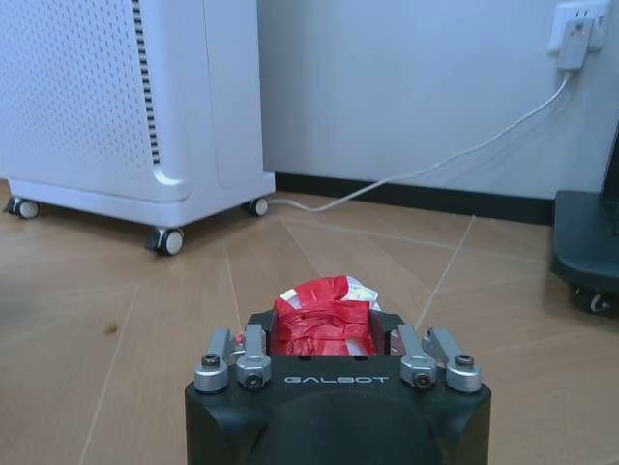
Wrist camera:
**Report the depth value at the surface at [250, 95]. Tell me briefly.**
I'd estimate 78.5 cm.

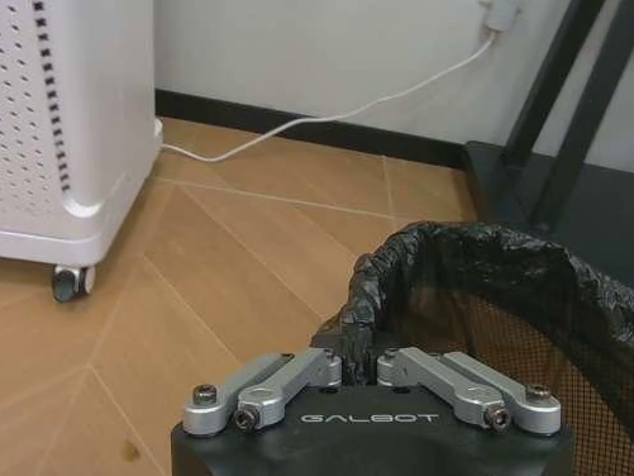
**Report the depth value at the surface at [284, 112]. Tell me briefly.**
I'd estimate 106.2 cm.

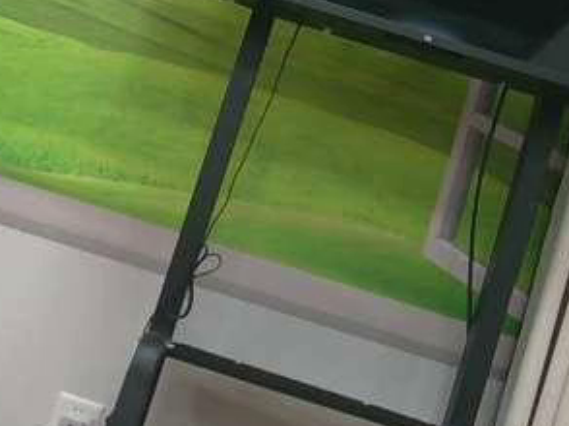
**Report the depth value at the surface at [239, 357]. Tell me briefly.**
I'd estimate 136.4 cm.

